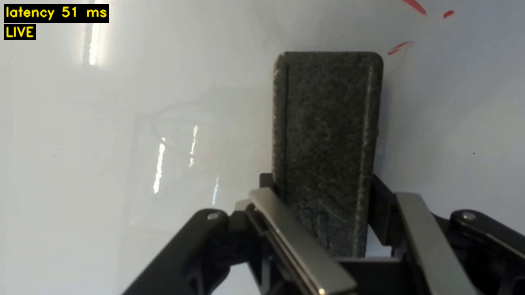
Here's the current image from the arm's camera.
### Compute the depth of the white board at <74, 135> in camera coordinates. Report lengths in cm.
About 17.9 centimetres

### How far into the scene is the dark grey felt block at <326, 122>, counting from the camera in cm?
About 14.3 centimetres

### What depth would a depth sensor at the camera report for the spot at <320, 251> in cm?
About 8.7 centimetres

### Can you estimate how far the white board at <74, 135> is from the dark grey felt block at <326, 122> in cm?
About 14.7 centimetres

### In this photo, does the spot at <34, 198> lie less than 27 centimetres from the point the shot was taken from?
Yes

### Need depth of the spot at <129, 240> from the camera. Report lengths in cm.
About 19.1 centimetres

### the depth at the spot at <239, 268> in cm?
About 19.1 centimetres

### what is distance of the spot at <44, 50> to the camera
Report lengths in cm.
About 16.8 centimetres

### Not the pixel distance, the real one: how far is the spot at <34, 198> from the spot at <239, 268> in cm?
About 13.4 centimetres

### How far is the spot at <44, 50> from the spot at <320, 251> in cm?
About 18.2 centimetres

